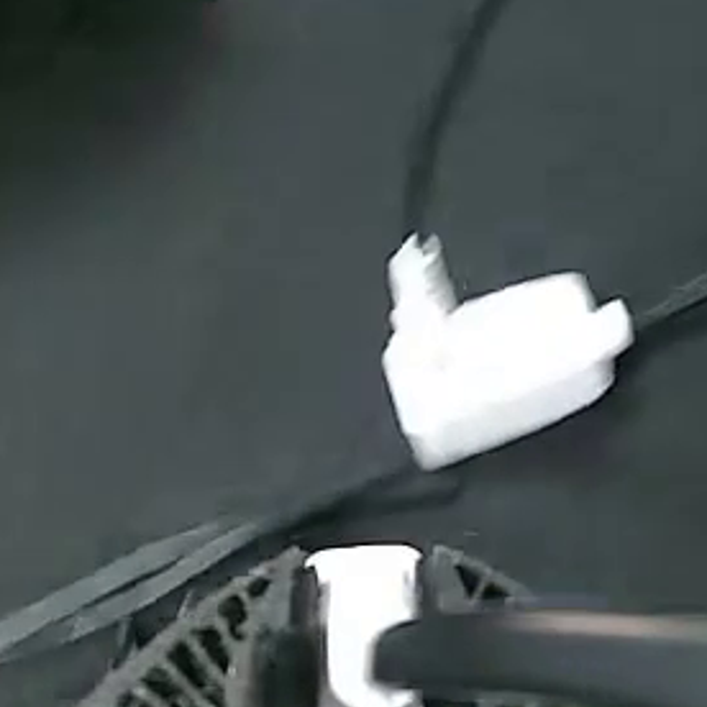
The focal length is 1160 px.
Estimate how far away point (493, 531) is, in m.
0.28
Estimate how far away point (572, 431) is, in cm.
28.5
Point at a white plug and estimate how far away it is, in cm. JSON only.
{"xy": [490, 370], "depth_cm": 27.5}
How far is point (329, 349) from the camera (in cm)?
32.2
